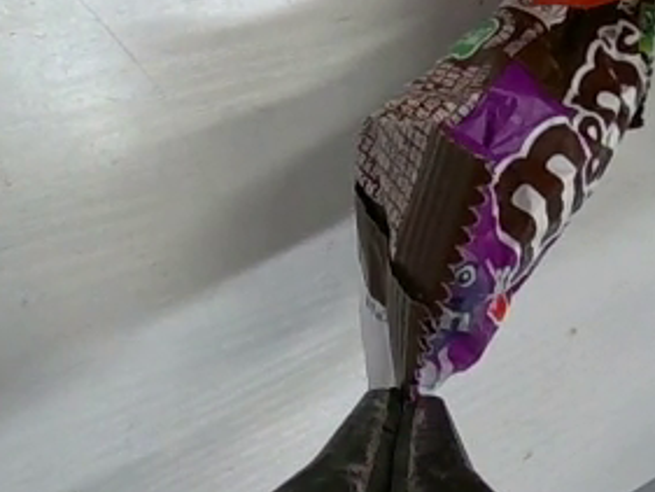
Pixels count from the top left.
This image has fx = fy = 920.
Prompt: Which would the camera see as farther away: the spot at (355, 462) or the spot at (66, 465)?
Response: spot at (66, 465)

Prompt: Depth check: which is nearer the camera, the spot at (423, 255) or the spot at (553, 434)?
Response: spot at (423, 255)

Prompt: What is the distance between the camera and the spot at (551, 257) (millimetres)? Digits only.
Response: 231

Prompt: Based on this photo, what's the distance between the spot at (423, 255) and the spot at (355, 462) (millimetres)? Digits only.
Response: 37

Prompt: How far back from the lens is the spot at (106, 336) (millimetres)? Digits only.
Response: 182

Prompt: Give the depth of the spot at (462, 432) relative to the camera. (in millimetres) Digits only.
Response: 235

